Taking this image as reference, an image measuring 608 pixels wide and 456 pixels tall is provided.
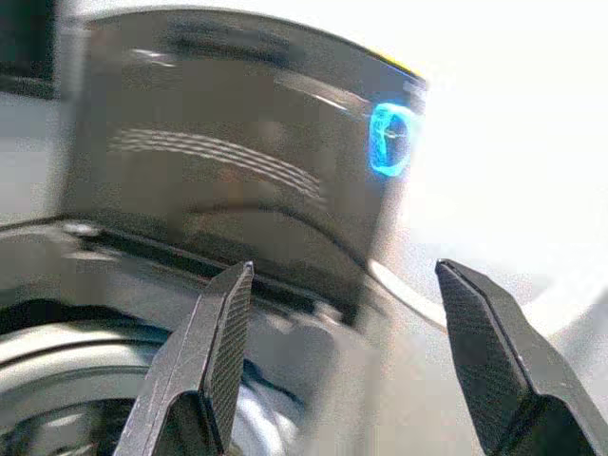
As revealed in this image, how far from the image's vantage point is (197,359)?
0.245ft

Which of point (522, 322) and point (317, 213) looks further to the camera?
point (317, 213)

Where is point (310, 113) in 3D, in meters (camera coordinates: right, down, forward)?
(0.008, -0.118, 0.408)

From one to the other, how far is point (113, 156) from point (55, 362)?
0.874 ft

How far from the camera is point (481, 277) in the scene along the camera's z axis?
9.6cm

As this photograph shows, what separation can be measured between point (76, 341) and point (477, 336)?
0.520 metres

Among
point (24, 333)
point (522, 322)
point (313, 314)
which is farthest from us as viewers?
point (24, 333)

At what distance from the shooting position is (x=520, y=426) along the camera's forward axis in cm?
7.1

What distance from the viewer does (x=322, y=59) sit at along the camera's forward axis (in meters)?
0.395

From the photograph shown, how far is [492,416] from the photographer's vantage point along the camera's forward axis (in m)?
0.078

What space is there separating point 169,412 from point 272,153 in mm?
381

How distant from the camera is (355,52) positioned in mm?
385

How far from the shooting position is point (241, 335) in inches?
3.67

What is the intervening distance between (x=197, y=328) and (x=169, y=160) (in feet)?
1.403

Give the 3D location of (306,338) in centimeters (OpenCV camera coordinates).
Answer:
(0.4, 10.7, 36.1)

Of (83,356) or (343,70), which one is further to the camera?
(83,356)

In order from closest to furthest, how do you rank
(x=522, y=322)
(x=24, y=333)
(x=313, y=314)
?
(x=522, y=322) → (x=313, y=314) → (x=24, y=333)

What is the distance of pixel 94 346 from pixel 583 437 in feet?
1.761

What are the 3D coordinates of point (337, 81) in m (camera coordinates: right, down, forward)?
(0.036, -0.149, 0.397)

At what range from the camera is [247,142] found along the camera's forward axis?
1.435 feet

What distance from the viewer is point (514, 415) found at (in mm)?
71

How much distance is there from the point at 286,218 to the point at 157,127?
7.71 inches
